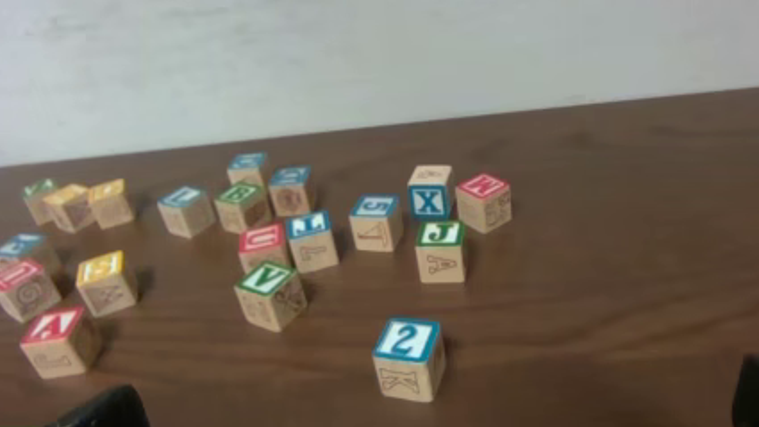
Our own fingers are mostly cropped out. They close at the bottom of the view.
Within 50mm, is the end effector aimed at the block at 411,347?
(A) Yes (B) No
-> (B) No
Robot, how far are your fingertips from the yellow-faced cube at 104,279?
(A) 369mm (B) 234mm
-> (A) 369mm
Along the approach vector, what's the offset from the TCP to the block at 411,347?
(A) 304mm (B) 170mm
-> (B) 170mm
